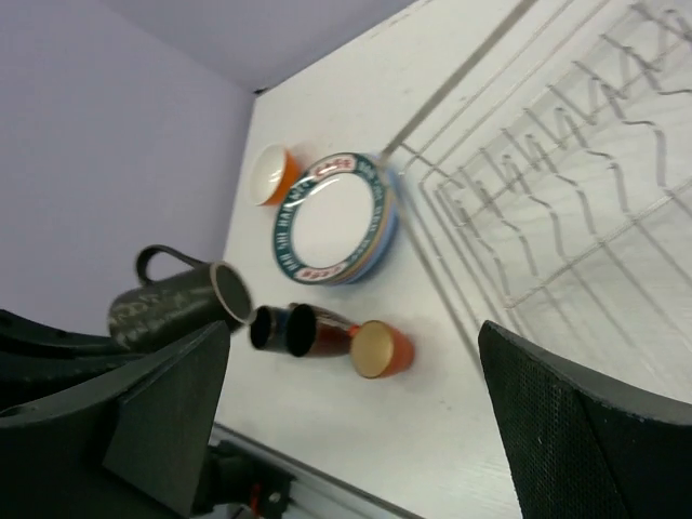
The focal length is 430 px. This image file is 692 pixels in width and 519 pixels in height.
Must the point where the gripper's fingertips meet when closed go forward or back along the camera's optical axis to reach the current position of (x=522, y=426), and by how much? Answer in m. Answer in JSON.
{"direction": "back", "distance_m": 0.043}

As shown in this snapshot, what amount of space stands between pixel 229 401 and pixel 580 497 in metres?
0.750

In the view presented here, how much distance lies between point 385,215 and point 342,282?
10.8 cm

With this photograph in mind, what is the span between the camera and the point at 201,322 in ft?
0.886

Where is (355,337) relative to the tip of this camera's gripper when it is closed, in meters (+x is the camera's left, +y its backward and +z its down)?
(-0.002, -0.344, 0.065)

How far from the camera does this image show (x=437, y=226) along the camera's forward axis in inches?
20.21

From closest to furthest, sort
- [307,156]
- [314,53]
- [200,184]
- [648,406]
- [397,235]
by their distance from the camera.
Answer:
[648,406] → [397,235] → [307,156] → [314,53] → [200,184]

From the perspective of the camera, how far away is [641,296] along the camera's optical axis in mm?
346

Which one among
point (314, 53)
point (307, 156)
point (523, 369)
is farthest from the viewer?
point (314, 53)

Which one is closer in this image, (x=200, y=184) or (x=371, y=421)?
(x=371, y=421)

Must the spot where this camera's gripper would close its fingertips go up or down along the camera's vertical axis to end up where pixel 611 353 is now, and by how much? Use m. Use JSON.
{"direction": "down", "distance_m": 0.055}

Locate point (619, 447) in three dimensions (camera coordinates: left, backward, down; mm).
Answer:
(-42, -67, 29)

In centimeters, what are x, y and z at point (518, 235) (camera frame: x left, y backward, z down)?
(-16.8, -43.5, -3.2)

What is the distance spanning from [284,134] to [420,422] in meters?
0.605

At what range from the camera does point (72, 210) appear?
74.6 centimetres

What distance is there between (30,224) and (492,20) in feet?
2.537

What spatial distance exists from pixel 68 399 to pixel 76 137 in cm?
85.2

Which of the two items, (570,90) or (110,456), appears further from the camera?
(570,90)

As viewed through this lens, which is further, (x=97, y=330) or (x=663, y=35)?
(x=97, y=330)

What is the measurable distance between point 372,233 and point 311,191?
0.157 meters

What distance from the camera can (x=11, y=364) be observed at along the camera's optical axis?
0.242 m

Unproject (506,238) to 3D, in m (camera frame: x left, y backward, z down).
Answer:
(-0.159, -0.445, -0.029)

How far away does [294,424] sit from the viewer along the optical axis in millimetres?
616

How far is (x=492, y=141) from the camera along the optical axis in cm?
48.3

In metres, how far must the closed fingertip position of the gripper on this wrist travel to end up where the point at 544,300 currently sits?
0.312

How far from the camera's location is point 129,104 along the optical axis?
81.9cm

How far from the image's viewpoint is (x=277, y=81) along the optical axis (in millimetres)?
945
